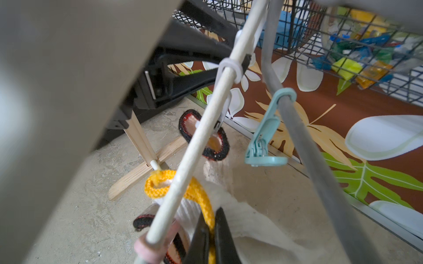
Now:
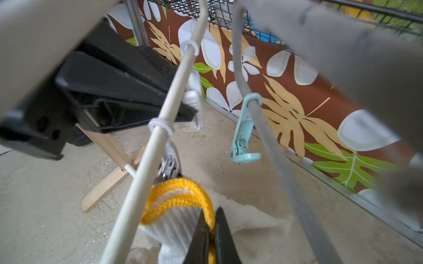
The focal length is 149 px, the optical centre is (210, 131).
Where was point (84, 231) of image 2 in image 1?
[78, 249]
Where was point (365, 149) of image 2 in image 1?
[376, 158]
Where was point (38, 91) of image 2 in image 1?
moved
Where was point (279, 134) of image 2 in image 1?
[282, 142]
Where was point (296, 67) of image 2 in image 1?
[299, 73]
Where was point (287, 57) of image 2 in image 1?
[288, 64]
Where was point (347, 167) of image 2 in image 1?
[356, 177]
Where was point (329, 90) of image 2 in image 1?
[334, 97]
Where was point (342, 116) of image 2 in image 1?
[350, 124]
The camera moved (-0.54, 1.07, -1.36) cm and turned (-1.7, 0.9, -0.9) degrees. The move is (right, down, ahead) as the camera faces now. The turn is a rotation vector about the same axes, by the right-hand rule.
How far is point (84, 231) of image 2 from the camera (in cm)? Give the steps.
Same point in image 1: (78, 249)
Lens distortion: small, but non-square pixels can throw off triangulation
Estimated depth ~ 29.6 cm
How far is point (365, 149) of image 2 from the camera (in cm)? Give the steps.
Same point in image 1: (376, 158)
Lens distortion: small
Corrected for the turn = (376, 158) rotated by (1.7, -0.9, 0.9) degrees = (370, 156)
Shift in y = 156 - 149 = 7 px, too small to triangulate
Estimated depth ~ 29.6 cm
